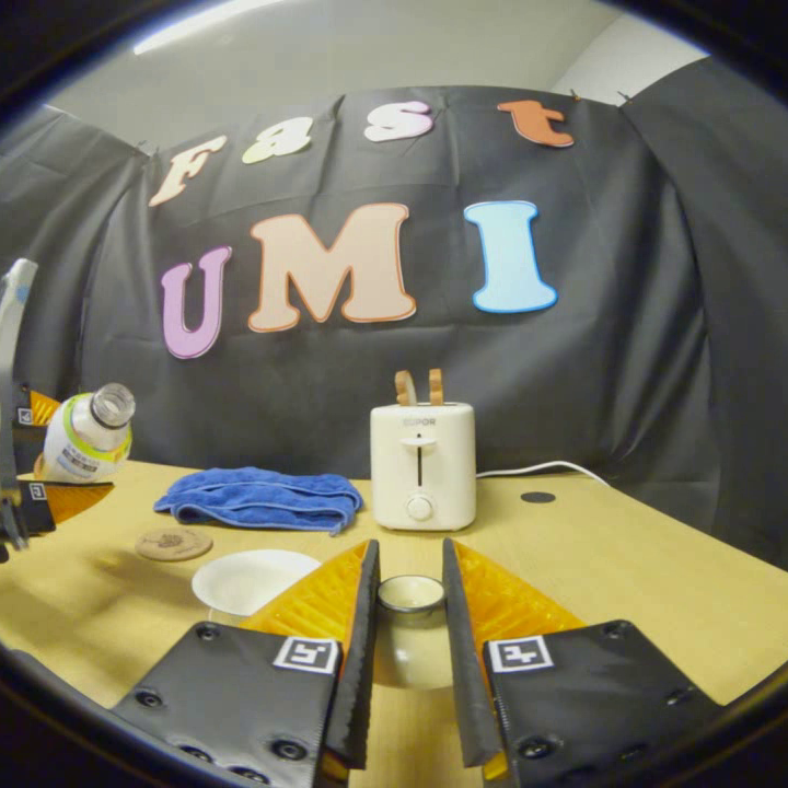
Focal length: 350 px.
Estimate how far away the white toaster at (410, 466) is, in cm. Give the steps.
Physical span ≈ 13.6 cm
Endpoints: (371, 466), (475, 466)
Apparent span = 475 - 371 = 104 px
Distance = focal length · physical span / apparent span = 350 · 13.6 / 104 = 45.8 cm
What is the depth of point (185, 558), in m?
0.298
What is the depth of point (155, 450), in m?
0.857
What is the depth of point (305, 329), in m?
0.827
